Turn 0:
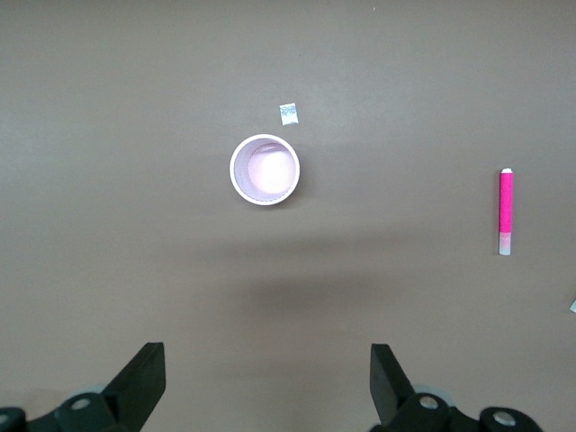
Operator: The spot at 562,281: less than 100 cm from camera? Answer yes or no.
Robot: Yes
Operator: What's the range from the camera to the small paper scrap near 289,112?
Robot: 52.5 cm
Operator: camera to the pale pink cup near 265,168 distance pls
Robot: 53.3 cm
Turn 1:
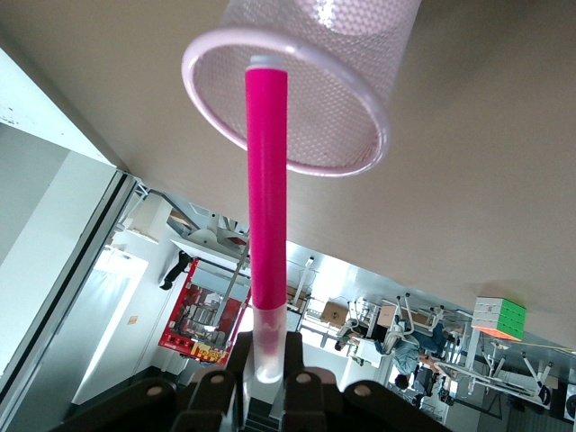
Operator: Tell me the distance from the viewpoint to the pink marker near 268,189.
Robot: 12.4 cm
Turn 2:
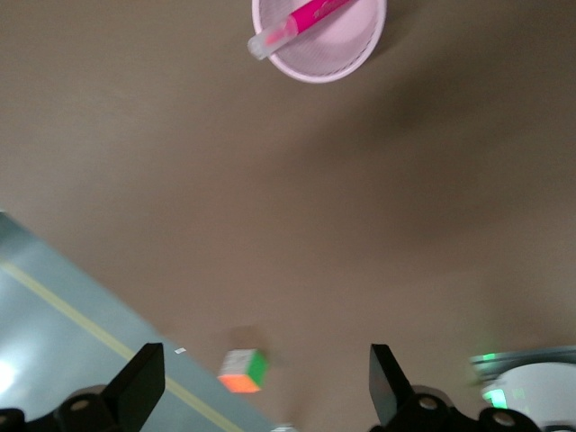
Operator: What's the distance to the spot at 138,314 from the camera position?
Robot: 70.7 cm
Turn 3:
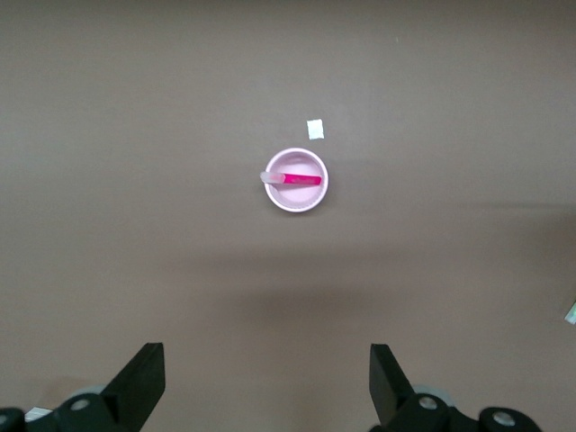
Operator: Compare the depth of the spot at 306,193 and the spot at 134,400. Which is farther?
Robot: The spot at 306,193
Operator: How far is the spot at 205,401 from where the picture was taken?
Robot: 64.4 cm
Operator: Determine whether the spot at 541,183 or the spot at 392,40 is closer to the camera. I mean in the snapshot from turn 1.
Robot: The spot at 392,40
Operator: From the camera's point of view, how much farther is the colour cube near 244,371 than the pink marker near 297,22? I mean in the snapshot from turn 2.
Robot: 40.8 cm
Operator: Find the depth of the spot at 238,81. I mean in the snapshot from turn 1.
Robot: 16.6 cm
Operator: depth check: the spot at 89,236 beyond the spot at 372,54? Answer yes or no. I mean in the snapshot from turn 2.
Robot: Yes
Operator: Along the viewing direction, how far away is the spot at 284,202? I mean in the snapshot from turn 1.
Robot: 13.2 cm
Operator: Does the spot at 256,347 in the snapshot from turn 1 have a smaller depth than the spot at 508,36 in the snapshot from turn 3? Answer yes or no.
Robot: Yes
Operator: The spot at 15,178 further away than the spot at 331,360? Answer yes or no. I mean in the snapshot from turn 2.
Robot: No
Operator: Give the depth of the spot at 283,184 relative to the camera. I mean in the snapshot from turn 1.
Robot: 12.7 cm
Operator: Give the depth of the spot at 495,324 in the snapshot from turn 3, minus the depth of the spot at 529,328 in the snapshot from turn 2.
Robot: 10.7 cm
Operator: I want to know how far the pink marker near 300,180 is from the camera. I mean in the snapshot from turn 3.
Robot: 53.1 cm
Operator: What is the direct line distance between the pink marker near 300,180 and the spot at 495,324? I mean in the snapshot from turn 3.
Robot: 42.7 cm
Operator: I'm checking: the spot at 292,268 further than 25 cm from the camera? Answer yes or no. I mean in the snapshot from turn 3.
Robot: Yes
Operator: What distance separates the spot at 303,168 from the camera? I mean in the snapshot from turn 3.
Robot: 58.0 cm
